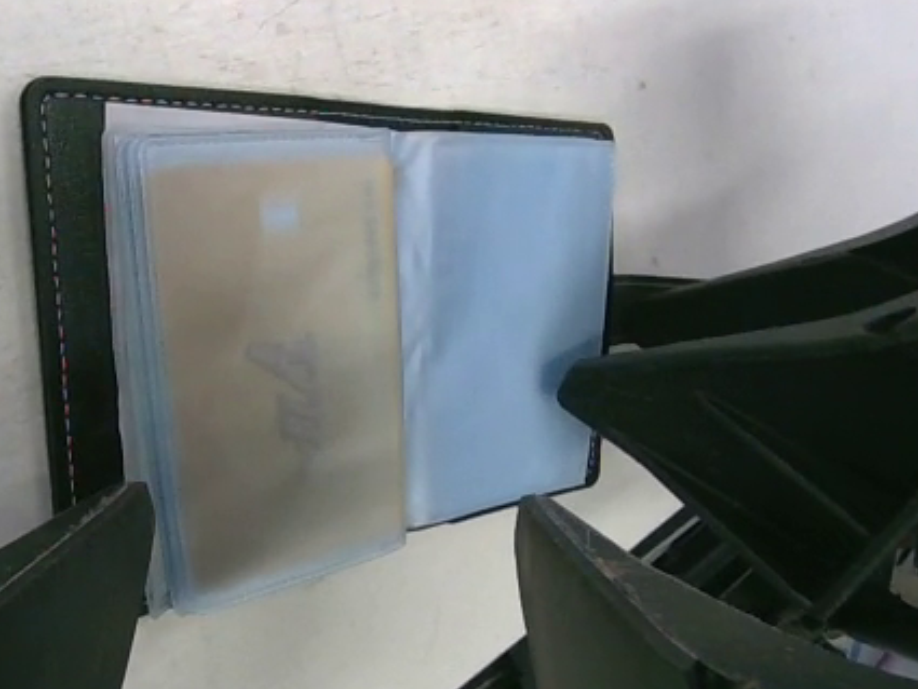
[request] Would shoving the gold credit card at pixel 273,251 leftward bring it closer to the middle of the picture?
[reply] no
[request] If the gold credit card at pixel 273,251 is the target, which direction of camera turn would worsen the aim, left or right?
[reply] right
